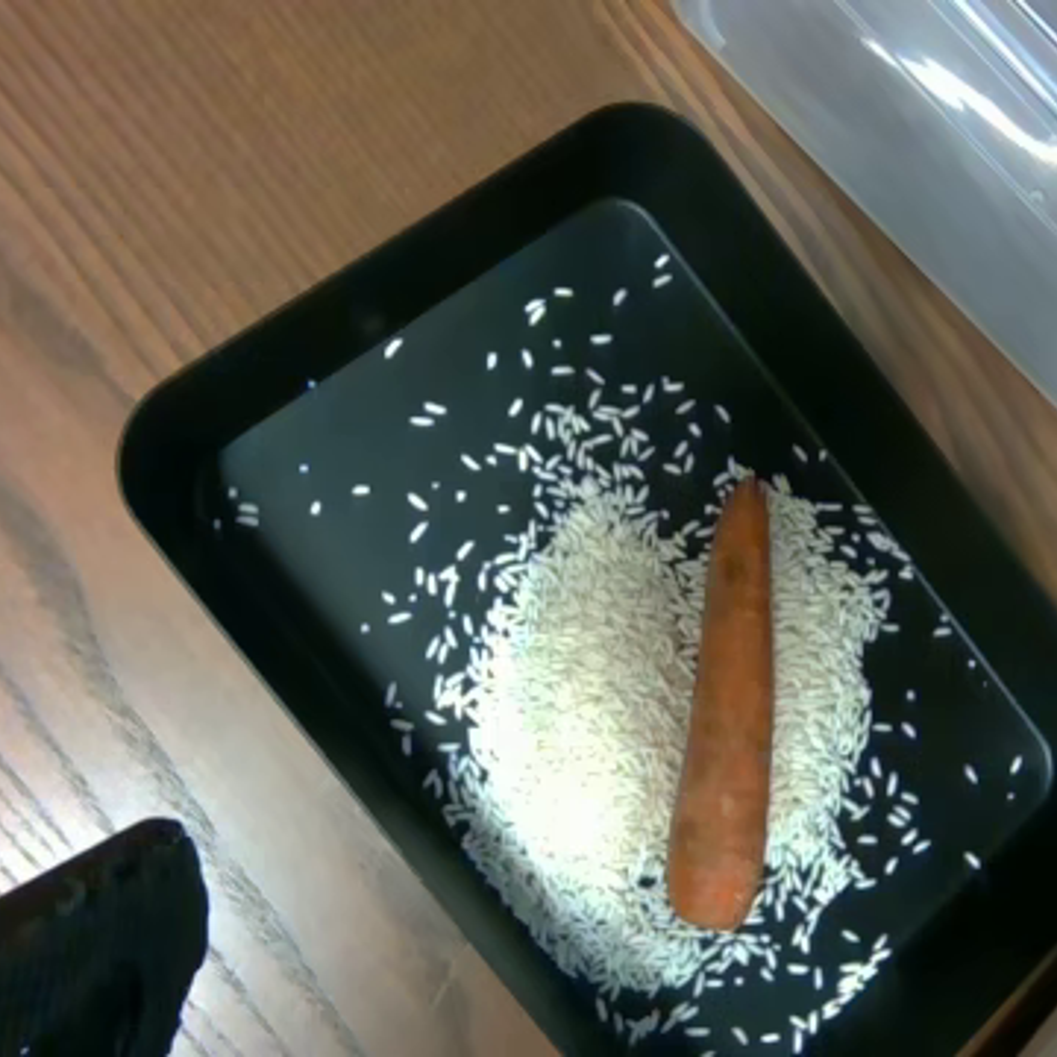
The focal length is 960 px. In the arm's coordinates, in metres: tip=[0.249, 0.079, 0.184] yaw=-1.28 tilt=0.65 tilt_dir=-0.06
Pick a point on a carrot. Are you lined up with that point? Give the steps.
Carrot: pixel (720, 811)
Going straight down, the gripper lands at: (476, 736)
Error right in the picture ≈ 0.065 m
Error up in the picture ≈ -0.019 m
Picture right, in the arm's axes = (cos(yaw), sin(yaw)) = (cos(-1.28), sin(-1.28)) = (0.287, -0.958)
Picture up, in the arm's axes = (-sin(yaw), cos(yaw)) = (0.958, 0.287)
Move = error right · picture right + error up · picture up = 0.065 · (0.287, -0.958) + (-0.019) · (0.958, 0.287) = (0.000, -0.068) m
Goal = tip + move = (0.249, 0.079) + (0.000, -0.068) = (0.249, 0.011) m
Length of the move = √(0.000² + (-0.068)²) = 0.068 m
Lined up (within 0.02 m)? 0.068 ≥ 0.02, so no
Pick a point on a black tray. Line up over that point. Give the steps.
Black tray: pixel (623, 195)
Going straight down, the gripper lands at: (476, 736)
Error right in the picture ≈ 0.039 m
Error up in the picture ≈ 0.169 m
Picture right, in the arm's axes = (cos(yaw), sin(yaw)) = (cos(-1.28), sin(-1.28)) = (0.287, -0.958)
Picture up, in the arm's axes = (-sin(yaw), cos(yaw)) = (0.958, 0.287)
Move = error right · picture right + error up · picture up = 0.039 · (0.287, -0.958) + 0.169 · (0.958, 0.287) = (0.173, 0.011) m
Goal = tip + move = (0.249, 0.079) + (0.173, 0.011) = (0.422, 0.090) m
Length of the move = √(0.173² + 0.011²) = 0.173 m
Lined up to begin with (within 0.02 m)? 0.173 ≥ 0.02, so no
